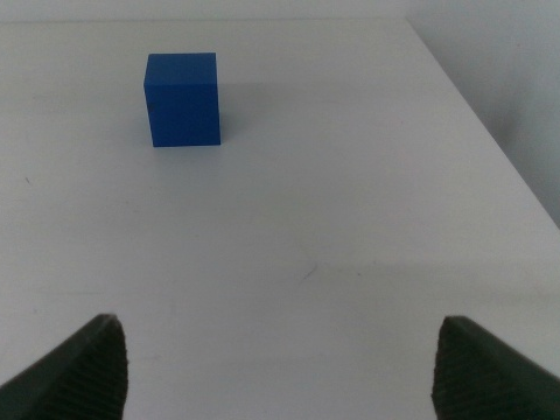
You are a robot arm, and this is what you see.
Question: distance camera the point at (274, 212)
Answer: Roughly 33.4 cm

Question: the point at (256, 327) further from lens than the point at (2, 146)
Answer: No

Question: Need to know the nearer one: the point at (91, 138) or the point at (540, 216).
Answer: The point at (540, 216)

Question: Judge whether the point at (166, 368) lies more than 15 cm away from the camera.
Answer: Yes

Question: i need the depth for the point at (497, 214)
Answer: Roughly 34.0 cm

